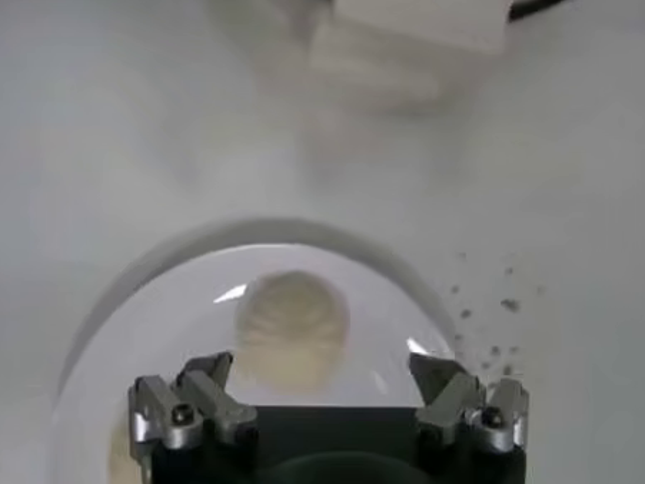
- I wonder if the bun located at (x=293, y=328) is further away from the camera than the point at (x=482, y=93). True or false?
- false
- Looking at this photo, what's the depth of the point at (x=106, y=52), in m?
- 0.350 m
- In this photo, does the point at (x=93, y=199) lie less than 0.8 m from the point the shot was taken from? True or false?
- true
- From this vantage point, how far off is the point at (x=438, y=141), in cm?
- 38.3 cm
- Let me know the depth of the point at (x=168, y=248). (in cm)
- 33.7 cm
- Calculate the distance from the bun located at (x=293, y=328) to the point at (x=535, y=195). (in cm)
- 22.5 cm
